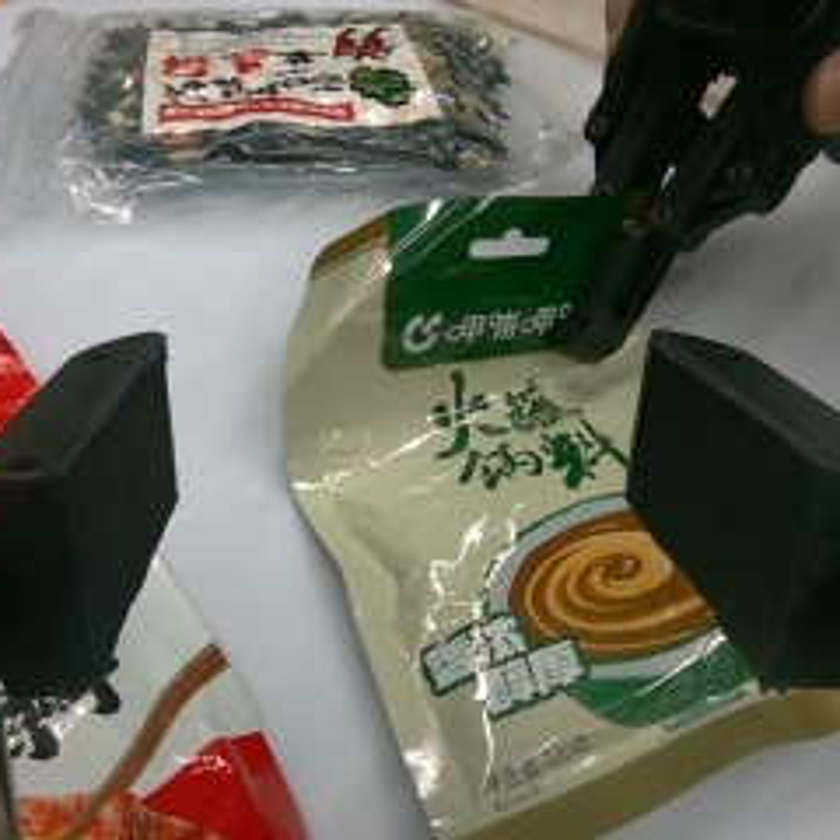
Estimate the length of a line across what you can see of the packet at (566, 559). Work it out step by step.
True size ≈ 15.5 cm
Edge pixels: (412, 206), (670, 796)
Apparent size = sqrt((670 - 412)^2 + (796 - 206)^2) = 644 px
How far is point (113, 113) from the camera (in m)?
0.304
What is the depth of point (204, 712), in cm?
15.8
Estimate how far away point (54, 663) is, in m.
0.081
